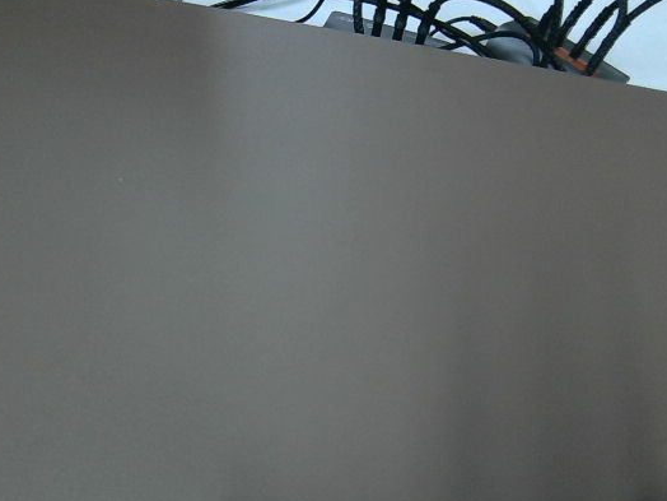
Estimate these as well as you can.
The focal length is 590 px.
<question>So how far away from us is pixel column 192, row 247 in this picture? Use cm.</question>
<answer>Maybe 27.2cm.</answer>
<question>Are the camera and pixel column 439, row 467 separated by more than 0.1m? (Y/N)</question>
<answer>Y</answer>
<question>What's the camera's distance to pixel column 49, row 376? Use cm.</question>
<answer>It's about 23.4cm away.</answer>
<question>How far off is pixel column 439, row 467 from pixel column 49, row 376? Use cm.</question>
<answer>I'd say 16.1cm.</answer>
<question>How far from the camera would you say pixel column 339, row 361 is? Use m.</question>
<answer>The camera is 0.253m from pixel column 339, row 361.</answer>
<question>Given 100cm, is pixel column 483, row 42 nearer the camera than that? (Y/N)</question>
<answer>Y</answer>
